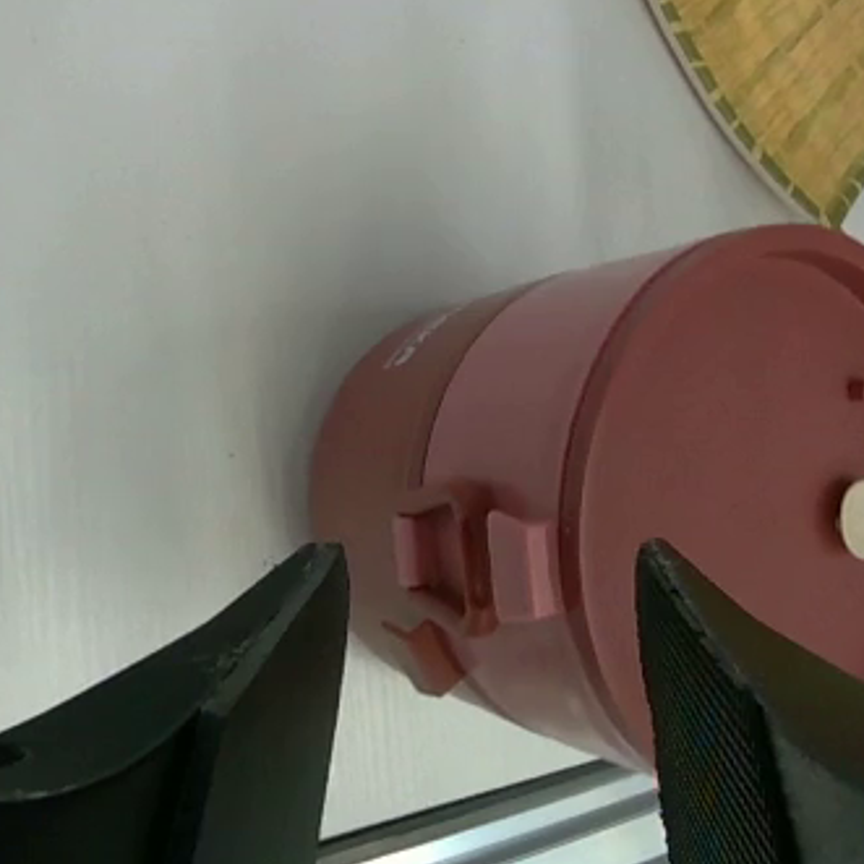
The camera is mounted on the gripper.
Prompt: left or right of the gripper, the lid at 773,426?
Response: For the lid at 773,426, it's right.

